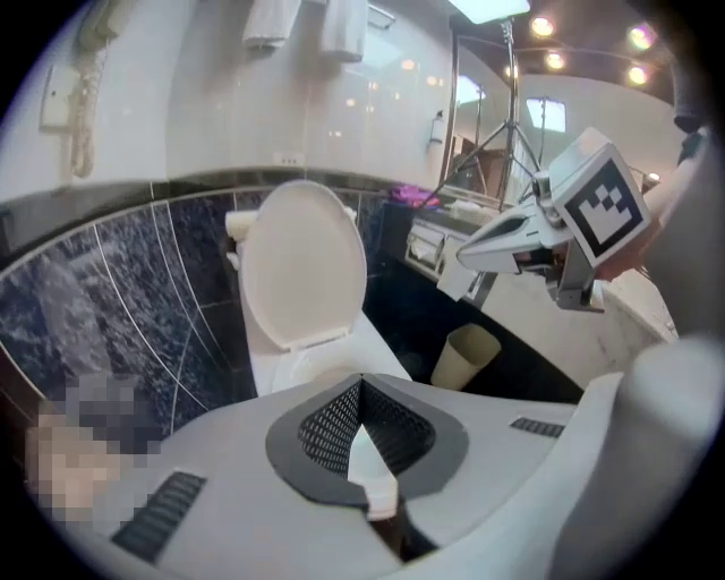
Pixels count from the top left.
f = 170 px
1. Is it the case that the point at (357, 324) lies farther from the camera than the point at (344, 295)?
yes
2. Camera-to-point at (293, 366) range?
43.5 cm
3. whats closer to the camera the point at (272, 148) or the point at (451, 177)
the point at (272, 148)
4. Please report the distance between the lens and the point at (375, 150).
57.6 cm
